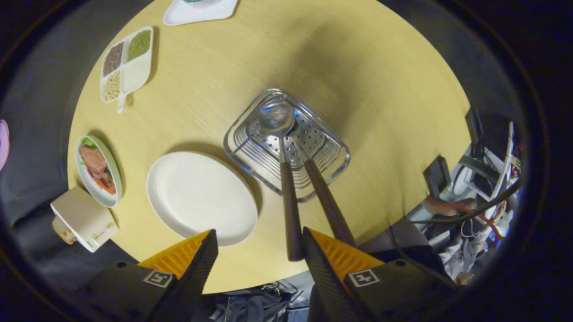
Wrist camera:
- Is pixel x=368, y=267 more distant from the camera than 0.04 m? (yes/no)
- yes
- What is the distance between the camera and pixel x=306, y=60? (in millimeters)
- ~202 mm
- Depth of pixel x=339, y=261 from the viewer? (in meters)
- ~0.089 m
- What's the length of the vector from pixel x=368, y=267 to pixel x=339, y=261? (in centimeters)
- ~1.9 cm
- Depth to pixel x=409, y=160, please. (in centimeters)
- ~24.6 cm
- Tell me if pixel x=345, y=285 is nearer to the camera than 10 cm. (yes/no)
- yes
